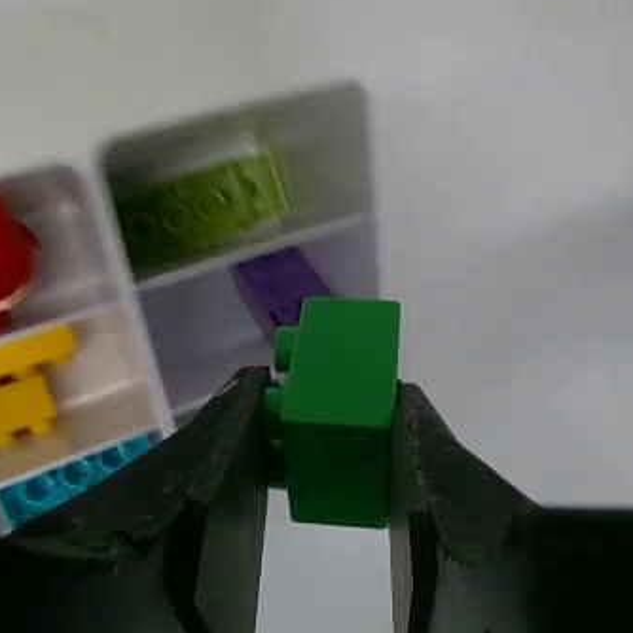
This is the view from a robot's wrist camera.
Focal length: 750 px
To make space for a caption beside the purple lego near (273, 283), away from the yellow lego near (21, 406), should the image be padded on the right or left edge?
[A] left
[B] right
B
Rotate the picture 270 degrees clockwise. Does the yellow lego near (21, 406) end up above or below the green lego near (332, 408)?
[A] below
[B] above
A
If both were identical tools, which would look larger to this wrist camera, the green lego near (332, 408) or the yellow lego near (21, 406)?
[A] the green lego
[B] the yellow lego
A
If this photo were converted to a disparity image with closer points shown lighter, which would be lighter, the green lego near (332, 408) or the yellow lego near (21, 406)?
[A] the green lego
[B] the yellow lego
A
